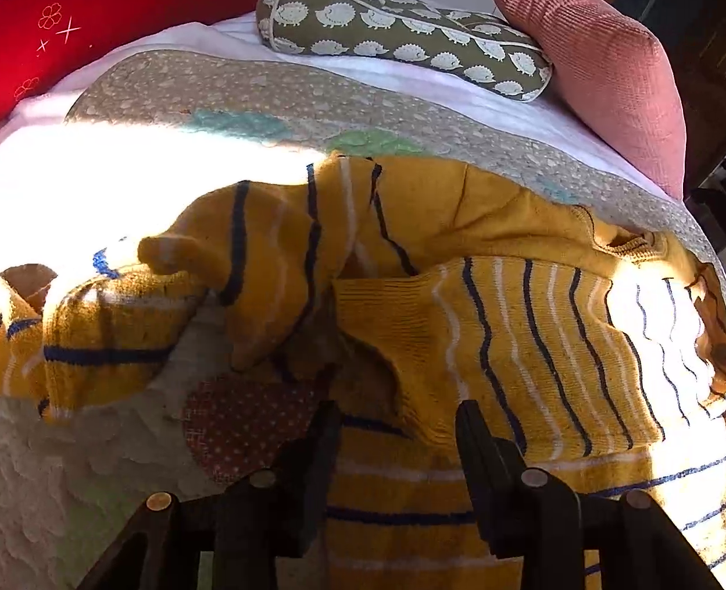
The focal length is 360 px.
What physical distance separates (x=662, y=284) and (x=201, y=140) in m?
0.386

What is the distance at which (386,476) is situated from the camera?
0.135 metres

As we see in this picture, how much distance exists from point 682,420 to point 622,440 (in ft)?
0.333

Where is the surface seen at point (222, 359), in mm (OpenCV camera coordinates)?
(-66, 29, 156)

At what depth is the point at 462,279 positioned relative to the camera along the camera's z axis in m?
0.191

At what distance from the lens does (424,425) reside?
5.77 inches

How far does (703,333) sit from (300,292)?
0.351 m

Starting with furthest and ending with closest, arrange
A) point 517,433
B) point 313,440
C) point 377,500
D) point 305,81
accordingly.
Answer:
point 305,81 → point 517,433 → point 377,500 → point 313,440

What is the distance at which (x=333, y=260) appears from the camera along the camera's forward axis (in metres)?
0.164

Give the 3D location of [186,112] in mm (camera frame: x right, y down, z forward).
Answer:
(-150, -153, 245)

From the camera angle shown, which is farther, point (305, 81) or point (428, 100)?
point (428, 100)

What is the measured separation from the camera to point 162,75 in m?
0.263

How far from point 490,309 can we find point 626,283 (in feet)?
0.440

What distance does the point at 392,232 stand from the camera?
0.684ft

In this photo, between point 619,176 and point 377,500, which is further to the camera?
point 619,176

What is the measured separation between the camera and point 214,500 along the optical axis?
73mm

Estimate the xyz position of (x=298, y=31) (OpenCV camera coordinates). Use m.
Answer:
(-0.081, -0.300, 0.322)

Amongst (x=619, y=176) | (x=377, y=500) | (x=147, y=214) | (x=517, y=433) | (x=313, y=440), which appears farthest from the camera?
(x=619, y=176)

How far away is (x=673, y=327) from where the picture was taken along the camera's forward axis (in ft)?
0.731

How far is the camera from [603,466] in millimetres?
150

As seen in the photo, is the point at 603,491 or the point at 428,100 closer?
the point at 603,491

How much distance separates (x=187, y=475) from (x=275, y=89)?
296mm

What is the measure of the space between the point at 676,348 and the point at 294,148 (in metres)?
0.357
